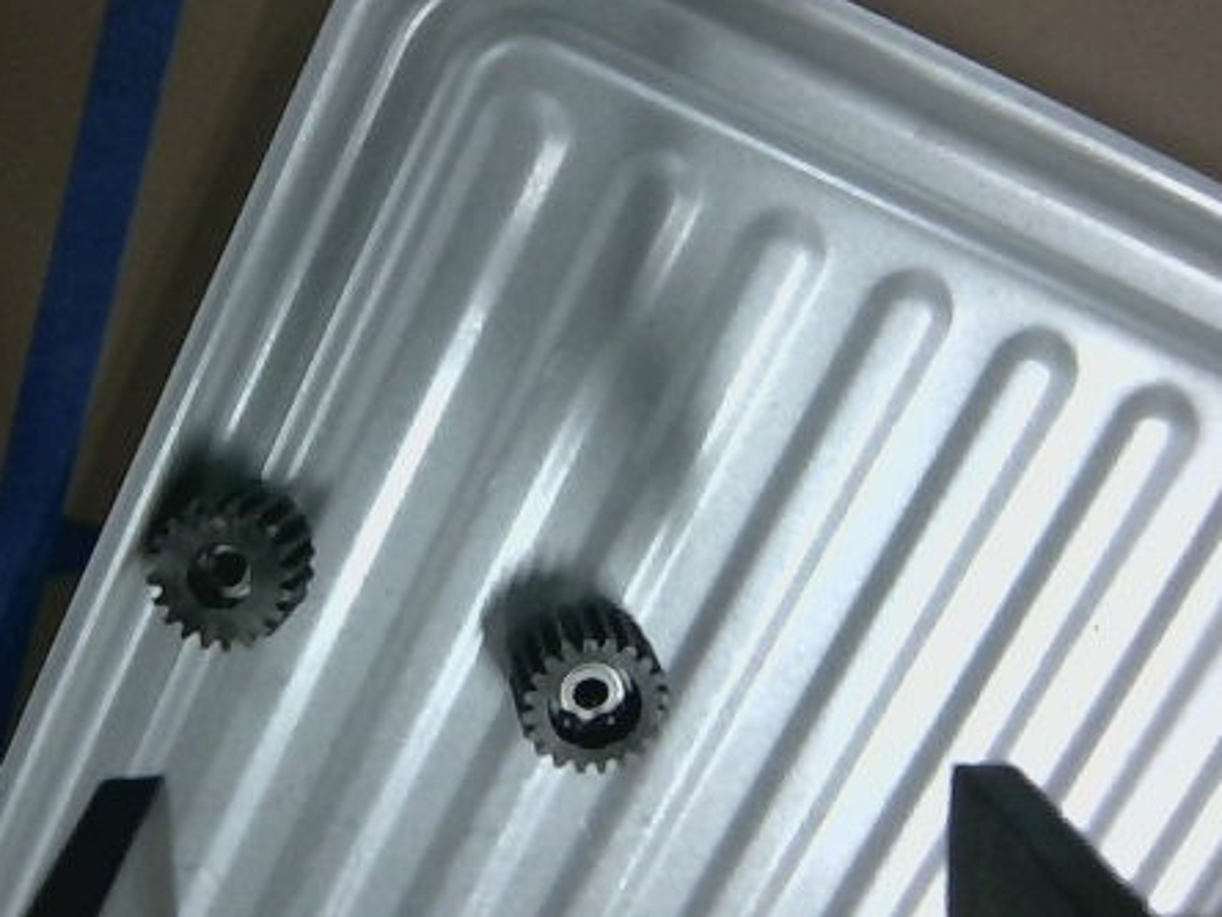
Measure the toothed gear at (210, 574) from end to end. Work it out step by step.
True size: about 2.2 cm
Endpoints: (154, 589), (311, 548)
Apparent size = sqrt((311 - 154)^2 + (589 - 548)^2) = 162 px
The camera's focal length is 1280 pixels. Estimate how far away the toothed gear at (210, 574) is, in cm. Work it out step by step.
Distance = focal length * true size / apparent size = 1280 * 2.2 / 162 = 17.4 cm
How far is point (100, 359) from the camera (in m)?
0.18
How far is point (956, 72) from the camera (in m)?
0.17
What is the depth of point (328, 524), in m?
0.19
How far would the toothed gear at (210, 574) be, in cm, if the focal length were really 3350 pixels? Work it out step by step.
Distance = focal length * true size / apparent size = 3350 * 2.2 / 162 = 45.5 cm
